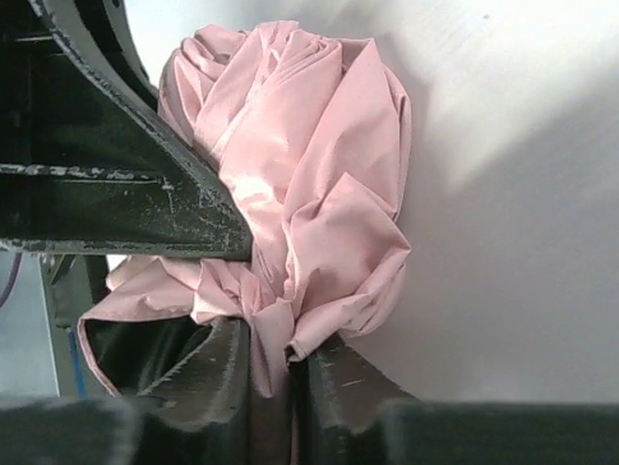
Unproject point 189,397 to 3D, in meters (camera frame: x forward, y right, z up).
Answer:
(0.078, -0.019, -0.026)

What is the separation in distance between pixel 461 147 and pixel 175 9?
192 millimetres

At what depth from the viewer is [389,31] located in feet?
0.541

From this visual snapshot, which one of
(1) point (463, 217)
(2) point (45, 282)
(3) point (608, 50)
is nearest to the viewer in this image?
(3) point (608, 50)

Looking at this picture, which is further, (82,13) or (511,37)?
(82,13)

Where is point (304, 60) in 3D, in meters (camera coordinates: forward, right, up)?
(0.141, -0.002, 0.048)

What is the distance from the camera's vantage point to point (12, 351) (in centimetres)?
60.2

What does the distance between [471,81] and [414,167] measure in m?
0.030

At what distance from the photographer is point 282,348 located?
0.110m

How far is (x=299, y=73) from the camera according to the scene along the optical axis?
139 mm

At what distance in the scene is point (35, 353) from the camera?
502 millimetres

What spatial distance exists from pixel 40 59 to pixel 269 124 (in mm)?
72

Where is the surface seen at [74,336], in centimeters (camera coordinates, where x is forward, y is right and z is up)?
(40.1, -19.6, -8.6)

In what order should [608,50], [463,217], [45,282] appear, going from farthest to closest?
[45,282]
[463,217]
[608,50]

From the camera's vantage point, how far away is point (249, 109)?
14.2cm

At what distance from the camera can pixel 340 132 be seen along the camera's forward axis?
5.42 inches

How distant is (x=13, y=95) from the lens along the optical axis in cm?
14.1

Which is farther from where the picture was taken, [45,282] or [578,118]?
[45,282]

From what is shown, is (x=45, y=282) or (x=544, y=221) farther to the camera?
(x=45, y=282)

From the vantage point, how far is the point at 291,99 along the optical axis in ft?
0.458

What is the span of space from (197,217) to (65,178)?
0.135 feet

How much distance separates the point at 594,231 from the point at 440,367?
57mm
